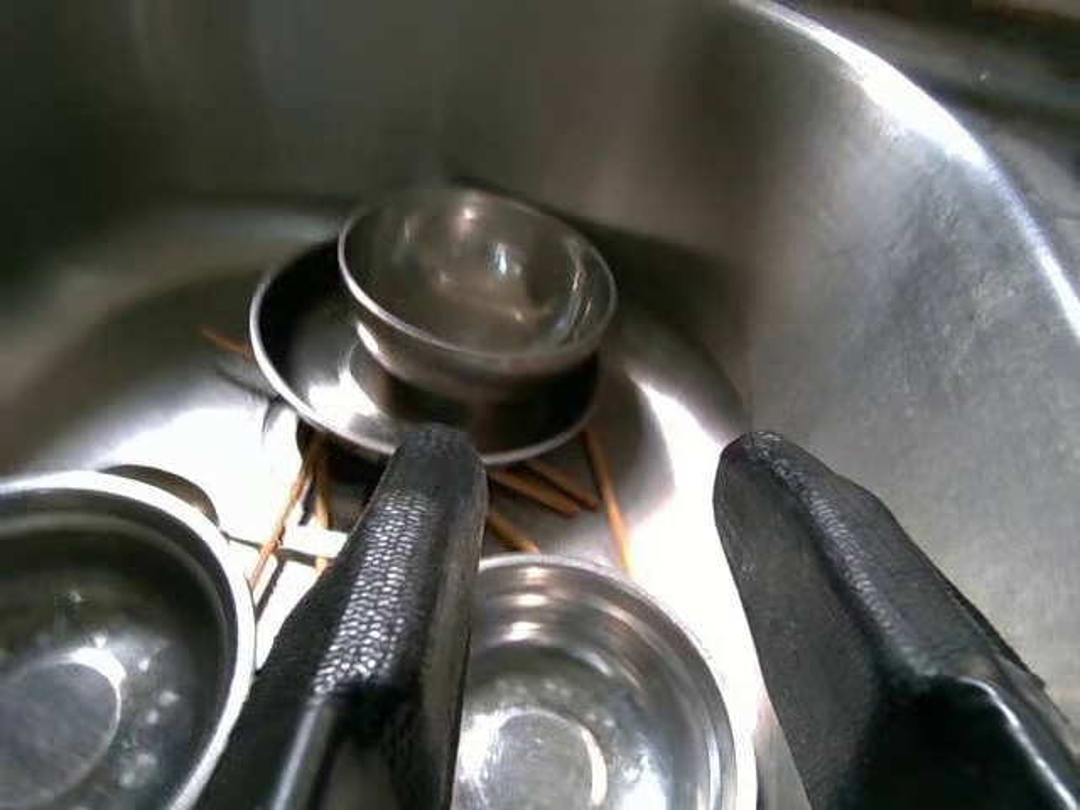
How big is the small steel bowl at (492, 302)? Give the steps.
Real size ≈ 14.2 cm
Opposite edges: (340, 251), (599, 338)
Size in the image = √((599 − 340)² + (338 − 251)²) = 273 px
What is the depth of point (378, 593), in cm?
6.1
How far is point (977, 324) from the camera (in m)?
0.20
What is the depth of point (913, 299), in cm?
23.1
